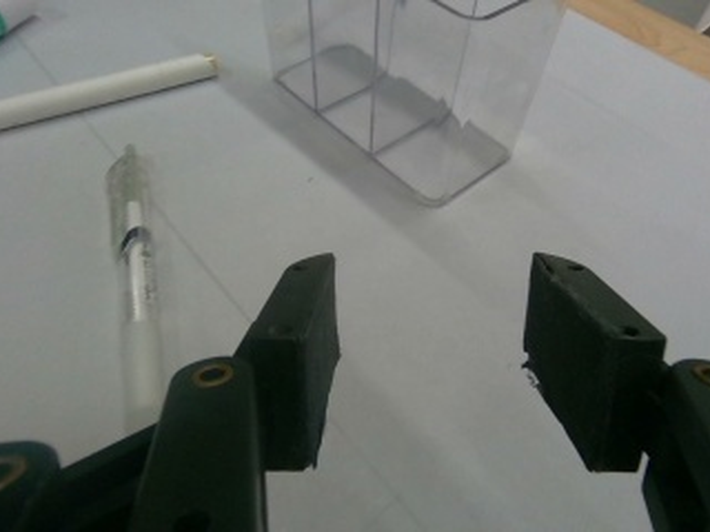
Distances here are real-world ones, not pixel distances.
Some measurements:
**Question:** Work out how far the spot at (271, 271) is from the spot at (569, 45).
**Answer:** 24.5 cm.

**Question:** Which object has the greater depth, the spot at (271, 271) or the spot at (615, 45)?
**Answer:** The spot at (615, 45).

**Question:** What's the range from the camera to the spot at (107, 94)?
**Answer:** 24.4 cm.

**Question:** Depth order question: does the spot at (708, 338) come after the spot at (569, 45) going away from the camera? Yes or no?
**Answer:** No.

